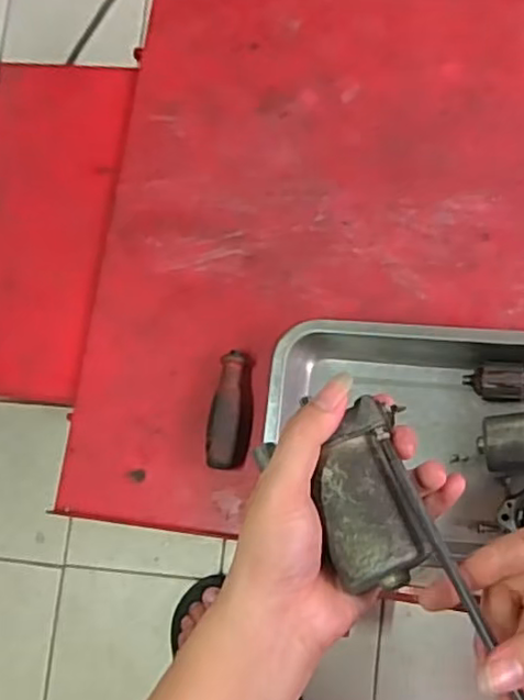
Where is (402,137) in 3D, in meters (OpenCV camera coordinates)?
(0.143, -0.201, 0.723)

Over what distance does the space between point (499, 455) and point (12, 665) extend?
658 mm

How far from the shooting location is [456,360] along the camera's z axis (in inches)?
25.74

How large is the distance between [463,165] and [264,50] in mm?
238

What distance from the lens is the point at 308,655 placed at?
12.87 inches

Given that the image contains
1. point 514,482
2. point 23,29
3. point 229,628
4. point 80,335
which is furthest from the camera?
point 23,29

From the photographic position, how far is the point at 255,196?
0.754 metres

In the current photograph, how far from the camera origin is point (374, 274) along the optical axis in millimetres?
692

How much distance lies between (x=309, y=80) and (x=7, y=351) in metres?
0.406

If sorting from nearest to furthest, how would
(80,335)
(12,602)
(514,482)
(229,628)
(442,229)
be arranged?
(229,628)
(514,482)
(442,229)
(80,335)
(12,602)

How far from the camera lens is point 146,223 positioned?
2.530ft

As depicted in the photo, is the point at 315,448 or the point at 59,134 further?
the point at 59,134

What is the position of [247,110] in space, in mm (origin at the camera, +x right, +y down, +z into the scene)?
(-5, -230, 773)

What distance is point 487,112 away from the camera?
70.7 cm

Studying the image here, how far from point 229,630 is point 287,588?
34mm

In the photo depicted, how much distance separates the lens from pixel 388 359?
25.86 inches

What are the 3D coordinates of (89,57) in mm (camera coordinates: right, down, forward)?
(-213, -372, 1082)

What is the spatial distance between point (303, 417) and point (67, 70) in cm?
62.8

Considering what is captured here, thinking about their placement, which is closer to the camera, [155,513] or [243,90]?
[155,513]

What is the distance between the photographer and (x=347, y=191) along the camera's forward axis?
28.54 inches

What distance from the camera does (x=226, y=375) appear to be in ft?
2.217

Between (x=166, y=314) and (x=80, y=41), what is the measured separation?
524 mm

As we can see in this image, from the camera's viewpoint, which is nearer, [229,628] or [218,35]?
[229,628]
